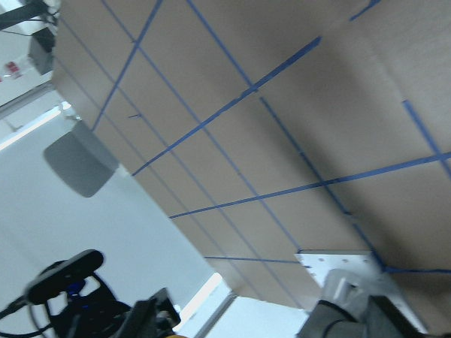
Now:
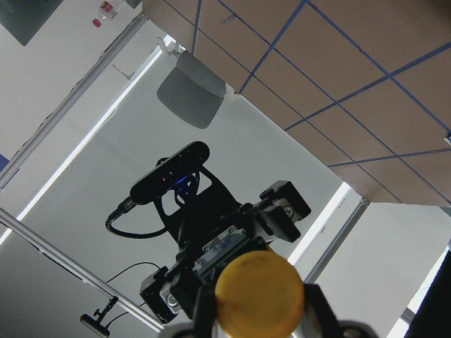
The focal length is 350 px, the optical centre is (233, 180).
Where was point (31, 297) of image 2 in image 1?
out of view
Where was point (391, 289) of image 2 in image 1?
out of view
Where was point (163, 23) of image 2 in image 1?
[70, 98]
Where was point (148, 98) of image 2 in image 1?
[32, 154]
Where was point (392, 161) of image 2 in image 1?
[257, 263]
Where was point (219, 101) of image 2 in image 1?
[109, 173]
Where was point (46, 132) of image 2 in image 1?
out of view
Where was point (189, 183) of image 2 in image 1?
moved
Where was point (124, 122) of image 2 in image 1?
out of view
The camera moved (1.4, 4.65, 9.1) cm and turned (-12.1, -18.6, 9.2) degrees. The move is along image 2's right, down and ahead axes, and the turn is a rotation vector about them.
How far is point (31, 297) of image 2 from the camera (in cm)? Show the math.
Match in image 1: out of view, so can't triangulate
Depth ≈ 240.8 cm
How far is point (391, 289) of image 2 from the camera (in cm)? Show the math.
Match in image 1: out of view, so can't triangulate
Depth ≈ 291.7 cm
